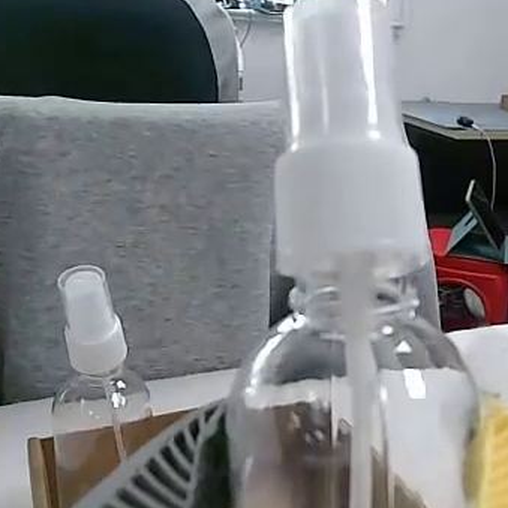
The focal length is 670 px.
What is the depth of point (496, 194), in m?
2.05
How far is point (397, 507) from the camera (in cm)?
10.2
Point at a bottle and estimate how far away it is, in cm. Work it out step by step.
Position in the image: (105, 399)
Endpoints: (62, 389), (147, 389)
Span in pixels = 147 − 62 = 85 px
Physical span ≈ 3.7 cm
Depth = focal length × physical span ÷ span in pixels = 670 × 3.7 ÷ 85 = 29.2 cm
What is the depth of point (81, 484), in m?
0.31
